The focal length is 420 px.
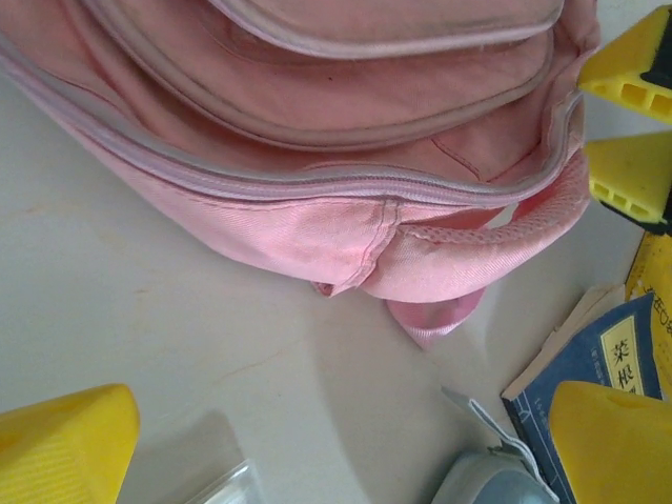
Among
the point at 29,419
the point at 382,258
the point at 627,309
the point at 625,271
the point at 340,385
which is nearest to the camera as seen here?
the point at 29,419

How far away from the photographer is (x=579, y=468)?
0.276ft

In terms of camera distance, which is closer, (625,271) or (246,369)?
(246,369)

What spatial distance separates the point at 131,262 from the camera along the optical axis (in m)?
0.144

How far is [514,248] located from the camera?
0.506 feet

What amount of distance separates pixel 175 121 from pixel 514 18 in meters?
0.149

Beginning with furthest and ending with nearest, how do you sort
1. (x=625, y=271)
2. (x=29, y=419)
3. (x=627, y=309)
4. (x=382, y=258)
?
(x=625, y=271)
(x=627, y=309)
(x=382, y=258)
(x=29, y=419)

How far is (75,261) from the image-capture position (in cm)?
13.5

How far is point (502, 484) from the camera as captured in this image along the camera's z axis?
19.3 cm

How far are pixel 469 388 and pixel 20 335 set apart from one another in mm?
208

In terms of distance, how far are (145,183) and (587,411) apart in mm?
120

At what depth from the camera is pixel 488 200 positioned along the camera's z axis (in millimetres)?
144

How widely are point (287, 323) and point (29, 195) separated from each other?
0.101m

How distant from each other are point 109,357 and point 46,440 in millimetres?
74

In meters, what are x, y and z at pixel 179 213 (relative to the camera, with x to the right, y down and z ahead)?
(-0.047, -0.012, 0.124)

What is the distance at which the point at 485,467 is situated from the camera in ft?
0.657

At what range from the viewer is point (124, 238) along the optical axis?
143 millimetres

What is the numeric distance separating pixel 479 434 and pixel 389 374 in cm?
7.5

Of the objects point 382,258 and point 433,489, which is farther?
point 433,489

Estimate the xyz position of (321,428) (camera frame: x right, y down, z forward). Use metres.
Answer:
(-0.006, 0.076, 0.177)

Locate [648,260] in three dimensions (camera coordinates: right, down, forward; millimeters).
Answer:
(273, 7, 357)

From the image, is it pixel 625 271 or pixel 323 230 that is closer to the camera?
pixel 323 230

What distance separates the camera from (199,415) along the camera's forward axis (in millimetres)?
151
